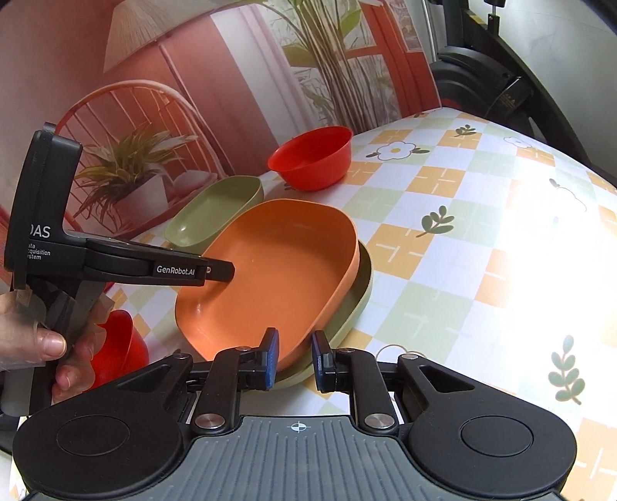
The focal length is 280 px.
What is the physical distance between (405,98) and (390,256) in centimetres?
48.8

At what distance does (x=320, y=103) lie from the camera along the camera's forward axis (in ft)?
1.731

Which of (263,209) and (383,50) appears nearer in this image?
(263,209)

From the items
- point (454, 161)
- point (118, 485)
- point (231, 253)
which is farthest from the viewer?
point (454, 161)

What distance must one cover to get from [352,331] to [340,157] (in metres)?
0.205

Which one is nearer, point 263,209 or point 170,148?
point 263,209

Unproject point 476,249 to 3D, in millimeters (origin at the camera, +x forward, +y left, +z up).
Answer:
(206, -152, 16)

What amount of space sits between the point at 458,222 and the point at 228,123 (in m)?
0.483

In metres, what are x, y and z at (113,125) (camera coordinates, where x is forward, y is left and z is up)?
(0.446, 0.367, 0.292)

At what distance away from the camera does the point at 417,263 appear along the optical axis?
22.5 cm

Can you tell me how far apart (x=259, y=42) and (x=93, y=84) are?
0.337 m

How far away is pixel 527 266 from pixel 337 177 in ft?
0.786

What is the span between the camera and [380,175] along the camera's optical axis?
0.330 m

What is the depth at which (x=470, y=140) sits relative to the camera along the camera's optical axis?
0.310 meters

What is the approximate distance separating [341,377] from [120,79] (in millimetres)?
606

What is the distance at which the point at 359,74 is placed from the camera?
0.488 m

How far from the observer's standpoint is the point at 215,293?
0.732 feet

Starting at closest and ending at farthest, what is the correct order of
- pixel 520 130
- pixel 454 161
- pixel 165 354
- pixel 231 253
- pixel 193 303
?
pixel 193 303
pixel 231 253
pixel 165 354
pixel 454 161
pixel 520 130

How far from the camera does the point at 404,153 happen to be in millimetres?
345

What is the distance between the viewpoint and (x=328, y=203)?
33.2 centimetres

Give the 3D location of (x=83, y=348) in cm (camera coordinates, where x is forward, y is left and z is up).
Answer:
(14.7, 14.0, -5.3)

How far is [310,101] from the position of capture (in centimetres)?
52.2

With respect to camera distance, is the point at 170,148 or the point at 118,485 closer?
the point at 118,485
